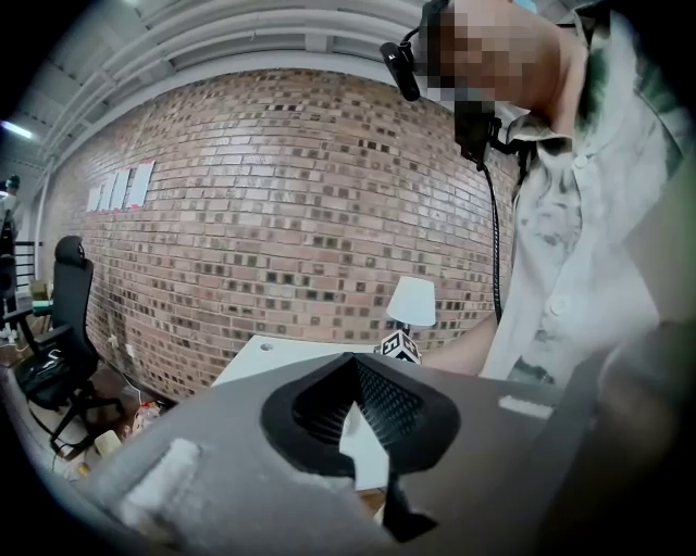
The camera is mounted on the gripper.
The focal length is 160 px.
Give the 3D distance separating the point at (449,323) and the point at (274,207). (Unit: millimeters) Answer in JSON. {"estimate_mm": 1114}
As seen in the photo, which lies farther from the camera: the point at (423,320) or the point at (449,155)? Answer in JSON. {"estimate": "point at (449,155)"}
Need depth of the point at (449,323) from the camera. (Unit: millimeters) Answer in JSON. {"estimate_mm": 863}
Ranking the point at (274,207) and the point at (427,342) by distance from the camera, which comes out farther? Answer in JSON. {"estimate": "point at (427,342)"}
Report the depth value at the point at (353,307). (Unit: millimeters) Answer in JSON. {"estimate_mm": 761}
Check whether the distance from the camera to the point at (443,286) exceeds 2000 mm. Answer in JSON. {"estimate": false}
